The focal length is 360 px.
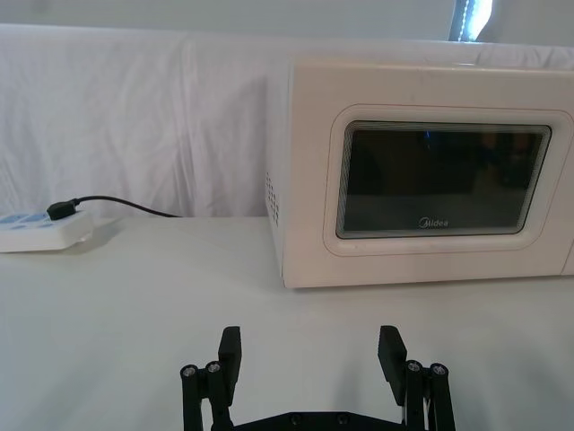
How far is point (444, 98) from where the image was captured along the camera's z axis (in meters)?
0.332

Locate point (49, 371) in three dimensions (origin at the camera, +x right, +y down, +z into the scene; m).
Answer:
(-0.204, 0.132, 0.299)

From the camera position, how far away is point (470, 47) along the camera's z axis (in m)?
0.635

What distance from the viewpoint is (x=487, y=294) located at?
41.5cm

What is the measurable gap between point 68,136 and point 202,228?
29.2cm

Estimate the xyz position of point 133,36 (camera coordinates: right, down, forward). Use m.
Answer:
(-0.254, -0.291, 0.572)

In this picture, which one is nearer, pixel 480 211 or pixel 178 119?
pixel 480 211

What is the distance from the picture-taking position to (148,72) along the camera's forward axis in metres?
0.588

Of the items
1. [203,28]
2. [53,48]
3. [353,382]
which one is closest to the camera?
[353,382]

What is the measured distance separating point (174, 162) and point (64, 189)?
8.19 inches

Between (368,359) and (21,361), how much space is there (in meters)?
0.305

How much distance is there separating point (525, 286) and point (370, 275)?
0.200 m

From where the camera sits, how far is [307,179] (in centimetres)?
34.6

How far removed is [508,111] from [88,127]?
0.623m

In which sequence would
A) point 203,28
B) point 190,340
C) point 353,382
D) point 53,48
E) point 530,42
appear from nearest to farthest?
point 353,382 → point 190,340 → point 53,48 → point 203,28 → point 530,42

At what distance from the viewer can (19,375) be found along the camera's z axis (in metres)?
0.294

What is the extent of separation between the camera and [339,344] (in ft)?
1.098

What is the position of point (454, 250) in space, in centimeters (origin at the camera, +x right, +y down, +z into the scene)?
(18.7, 4.0, 40.3)

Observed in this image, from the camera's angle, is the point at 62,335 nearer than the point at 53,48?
Yes

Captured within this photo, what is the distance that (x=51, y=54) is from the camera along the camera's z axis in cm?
56.5

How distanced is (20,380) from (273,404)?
21.0cm

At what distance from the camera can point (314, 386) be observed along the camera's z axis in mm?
289

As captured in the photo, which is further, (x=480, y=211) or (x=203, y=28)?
(x=203, y=28)
